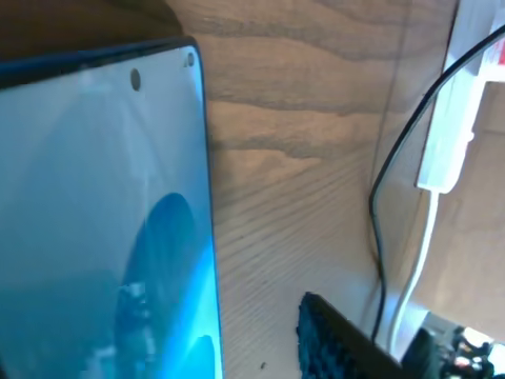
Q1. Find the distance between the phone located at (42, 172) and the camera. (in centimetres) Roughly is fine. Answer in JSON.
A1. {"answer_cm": 6}

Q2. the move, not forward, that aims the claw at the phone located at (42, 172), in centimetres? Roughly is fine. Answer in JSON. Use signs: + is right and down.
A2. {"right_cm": -3, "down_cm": -5}

